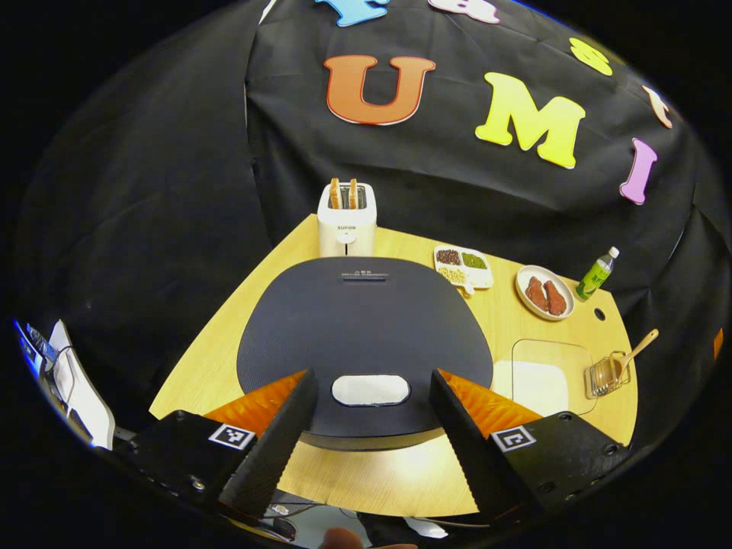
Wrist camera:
depth from camera for the surface at (447, 142)
Answer:
0.545 m
depth from camera for the white toaster at (346, 221)
Answer:
0.424 m
depth from camera for the tabletop at (216, 366)
Answer:
0.331 m
depth from camera for the divided snack tray at (464, 264)
Answer:
0.570 m
